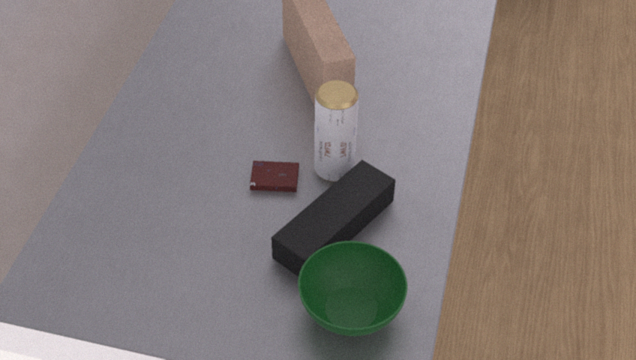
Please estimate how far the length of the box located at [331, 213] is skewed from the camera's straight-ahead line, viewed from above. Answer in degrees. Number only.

40

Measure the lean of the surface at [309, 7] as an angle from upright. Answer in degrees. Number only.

90

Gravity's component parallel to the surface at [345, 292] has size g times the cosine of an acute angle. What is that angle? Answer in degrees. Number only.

90

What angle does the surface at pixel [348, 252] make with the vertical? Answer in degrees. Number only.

21

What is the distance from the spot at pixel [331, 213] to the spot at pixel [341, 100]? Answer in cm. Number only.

14

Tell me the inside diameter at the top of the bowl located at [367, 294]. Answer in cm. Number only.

12

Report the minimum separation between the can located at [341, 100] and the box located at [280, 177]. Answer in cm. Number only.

2

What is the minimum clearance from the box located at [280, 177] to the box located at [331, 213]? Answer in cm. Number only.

5

